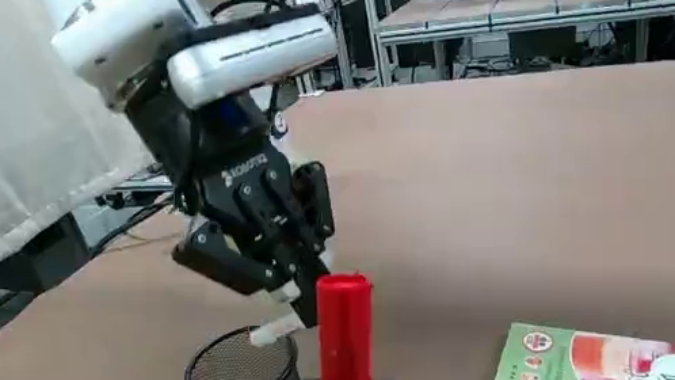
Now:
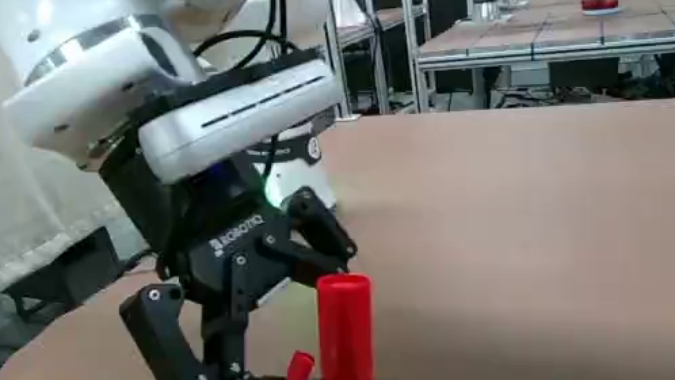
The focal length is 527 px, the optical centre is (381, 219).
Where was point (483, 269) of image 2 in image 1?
[445, 228]
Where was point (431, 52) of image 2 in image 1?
[392, 25]
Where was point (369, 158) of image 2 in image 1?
[334, 131]
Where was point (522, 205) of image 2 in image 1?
[481, 168]
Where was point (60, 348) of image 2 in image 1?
[43, 323]
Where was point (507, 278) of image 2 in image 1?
[468, 235]
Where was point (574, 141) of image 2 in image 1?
[529, 107]
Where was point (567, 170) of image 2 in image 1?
[523, 134]
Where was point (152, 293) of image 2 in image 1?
moved
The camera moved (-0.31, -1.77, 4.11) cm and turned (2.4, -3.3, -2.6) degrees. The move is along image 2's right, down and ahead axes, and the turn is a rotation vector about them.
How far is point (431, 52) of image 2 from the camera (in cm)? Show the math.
In image 1: (392, 25)
Lens distortion: small
Without the rotation = (392, 25) rotated by (-2.4, 3.3, 2.6) degrees = (430, 50)
Disparity in y = 50 - 52 = -2 px, too small to triangulate
Estimated depth ≈ 209.9 cm
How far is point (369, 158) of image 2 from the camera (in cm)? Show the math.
In image 1: (334, 131)
Lens distortion: small
Without the rotation = (334, 131) rotated by (-2.4, 3.3, 2.6) degrees = (368, 152)
Disparity in y = 152 - 158 = -6 px, too small to triangulate
Estimated depth ≈ 119.0 cm
